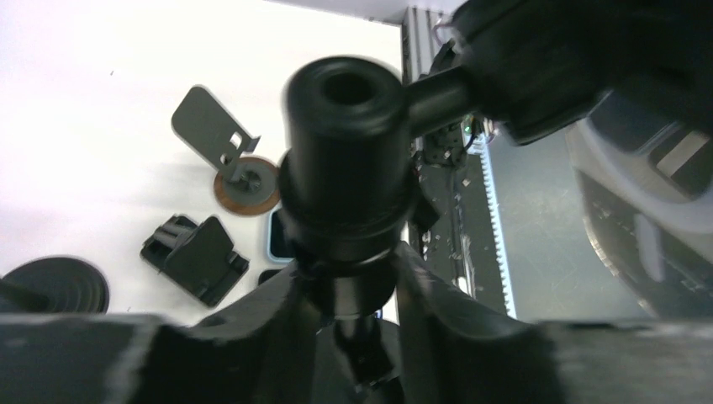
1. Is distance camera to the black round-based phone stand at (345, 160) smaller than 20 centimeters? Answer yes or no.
Yes
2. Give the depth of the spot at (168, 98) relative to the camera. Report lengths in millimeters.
It's roughly 546 millimeters from the lens.
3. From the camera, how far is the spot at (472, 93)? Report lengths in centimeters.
It's about 10.5 centimeters away.
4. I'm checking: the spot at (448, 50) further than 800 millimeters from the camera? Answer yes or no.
No
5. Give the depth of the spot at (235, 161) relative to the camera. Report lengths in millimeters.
Looks like 439 millimeters.
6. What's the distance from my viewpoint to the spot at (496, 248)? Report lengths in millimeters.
That's 534 millimeters.
